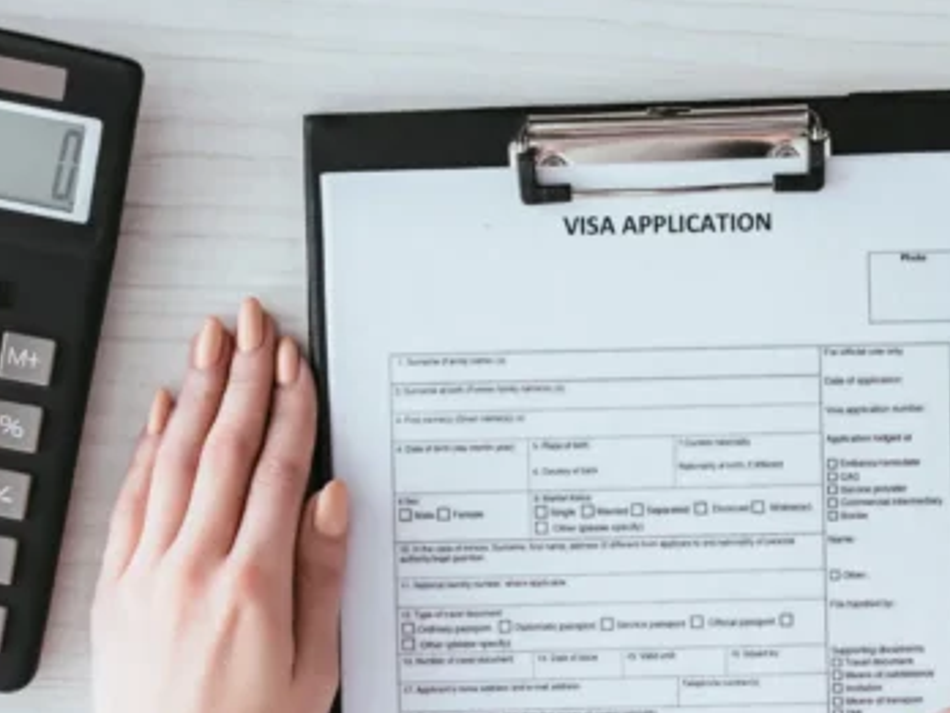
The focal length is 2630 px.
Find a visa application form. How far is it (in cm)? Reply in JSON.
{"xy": [659, 629], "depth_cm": 83.4}
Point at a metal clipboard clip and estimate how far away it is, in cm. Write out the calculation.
Pixel: (672, 143)
Opposite edges: (509, 157), (828, 146)
Apparent size = √((828 - 509)² + (157 - 146)²) = 319 px
Physical size ≈ 9.9 cm
Depth = focal length · physical size / apparent size = 2630 · 9.9 / 319 = 81.6 cm
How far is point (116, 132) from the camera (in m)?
0.822
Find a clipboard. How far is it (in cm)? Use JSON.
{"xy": [724, 165], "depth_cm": 82.8}
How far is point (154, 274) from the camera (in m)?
0.835
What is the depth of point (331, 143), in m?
0.828
